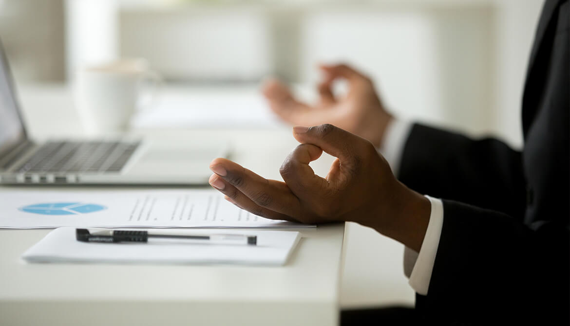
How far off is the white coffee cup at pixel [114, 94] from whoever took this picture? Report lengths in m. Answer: Roughly 1.216 m.
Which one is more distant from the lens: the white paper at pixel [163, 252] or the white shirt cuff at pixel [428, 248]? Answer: The white shirt cuff.
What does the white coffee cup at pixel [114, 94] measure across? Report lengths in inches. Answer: Roughly 3.4 in.
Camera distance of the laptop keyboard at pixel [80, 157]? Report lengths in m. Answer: Roughly 0.939 m.
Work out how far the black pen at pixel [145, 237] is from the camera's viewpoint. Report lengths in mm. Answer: Roughly 669 mm.
